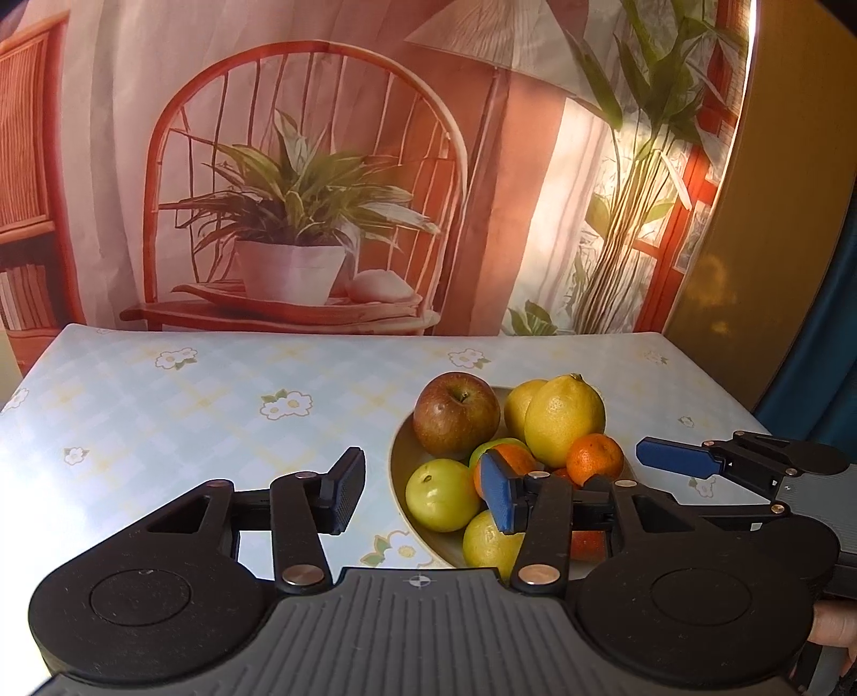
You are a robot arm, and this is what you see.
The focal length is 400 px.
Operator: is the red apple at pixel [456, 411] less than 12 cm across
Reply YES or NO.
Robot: YES
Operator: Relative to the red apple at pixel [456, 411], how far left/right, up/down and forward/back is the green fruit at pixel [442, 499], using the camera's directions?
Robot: 1.2 cm left; 4.6 cm down; 4.5 cm back
